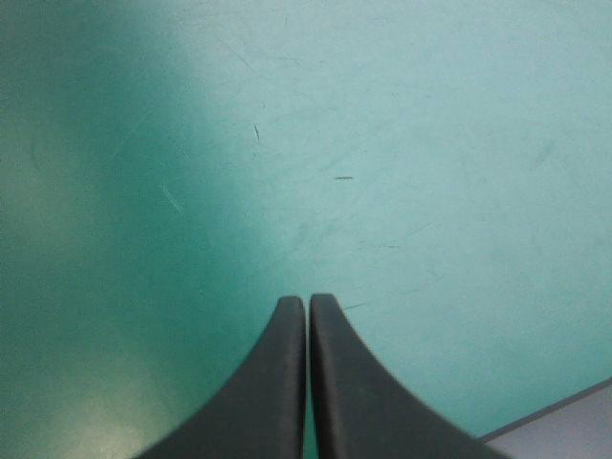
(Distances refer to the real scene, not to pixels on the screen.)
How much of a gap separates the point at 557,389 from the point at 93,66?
0.274 m

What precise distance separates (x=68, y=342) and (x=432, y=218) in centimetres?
17.6

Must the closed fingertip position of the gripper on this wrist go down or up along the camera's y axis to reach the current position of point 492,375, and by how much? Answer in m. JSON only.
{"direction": "down", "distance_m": 0.040}

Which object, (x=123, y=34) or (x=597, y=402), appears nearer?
(x=597, y=402)

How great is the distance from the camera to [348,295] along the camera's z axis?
215 millimetres

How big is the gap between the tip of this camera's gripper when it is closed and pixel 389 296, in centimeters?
10.2

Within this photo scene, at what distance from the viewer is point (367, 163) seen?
235 mm

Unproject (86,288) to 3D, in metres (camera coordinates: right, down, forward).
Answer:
(-0.100, 0.038, 0.221)

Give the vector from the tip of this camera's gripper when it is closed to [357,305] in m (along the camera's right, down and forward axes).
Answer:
(0.023, 0.014, 0.094)

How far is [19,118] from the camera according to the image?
0.250 m

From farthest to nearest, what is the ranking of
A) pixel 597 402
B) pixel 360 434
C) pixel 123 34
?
pixel 123 34, pixel 597 402, pixel 360 434

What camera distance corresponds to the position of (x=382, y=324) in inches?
8.29

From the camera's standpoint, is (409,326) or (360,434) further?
(409,326)

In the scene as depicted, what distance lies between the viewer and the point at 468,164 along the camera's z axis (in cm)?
23.2

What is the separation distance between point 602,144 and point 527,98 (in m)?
0.042

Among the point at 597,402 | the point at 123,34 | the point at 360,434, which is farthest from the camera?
the point at 123,34

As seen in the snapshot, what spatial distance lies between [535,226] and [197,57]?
19.1 cm

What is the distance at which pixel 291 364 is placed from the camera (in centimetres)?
8.4

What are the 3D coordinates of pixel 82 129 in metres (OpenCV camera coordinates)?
(-0.114, -0.040, 0.247)

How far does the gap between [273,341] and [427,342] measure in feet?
0.442

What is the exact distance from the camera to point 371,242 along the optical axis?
222 millimetres

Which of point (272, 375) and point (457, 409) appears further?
point (457, 409)

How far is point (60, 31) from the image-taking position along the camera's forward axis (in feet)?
0.875

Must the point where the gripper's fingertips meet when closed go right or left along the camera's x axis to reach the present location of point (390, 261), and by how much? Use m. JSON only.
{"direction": "right", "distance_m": 0.039}

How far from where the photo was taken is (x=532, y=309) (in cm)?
21.0

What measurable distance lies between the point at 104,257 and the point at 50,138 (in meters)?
0.073

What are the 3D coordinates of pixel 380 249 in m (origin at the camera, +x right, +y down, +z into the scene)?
(0.036, 0.020, 0.221)
